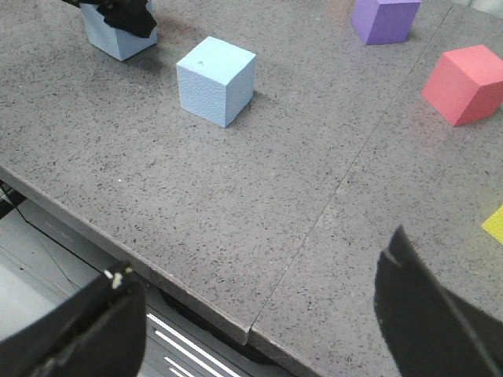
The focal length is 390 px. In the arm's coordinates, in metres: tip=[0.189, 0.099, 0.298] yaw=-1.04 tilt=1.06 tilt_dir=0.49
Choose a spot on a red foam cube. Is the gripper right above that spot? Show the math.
Red foam cube: pixel (464, 88)
Going straight down, the gripper lands: below the picture
Error right in the picture: about 0.240 m
Error up in the picture: about 0.296 m
Picture right, in the arm's axes = (cos(yaw), sin(yaw)) = (cos(-1.04), sin(-1.04)) = (0.506, -0.862)
Picture up, in the arm's axes = (-sin(yaw), cos(yaw)) = (0.862, 0.506)
Move = error right * picture right + error up * picture up = 0.240 * (0.506, -0.862) + 0.296 * (0.862, 0.506) = (0.377, -0.057) m
Target = tip + move = (0.189, 0.099) + (0.377, -0.057) = (0.566, 0.042) m
Distance to move = sqrt(0.377^2 + (-0.057)^2) = 0.381 m
Lined up (within 0.02 m)? 0.381 >= 0.02, so no
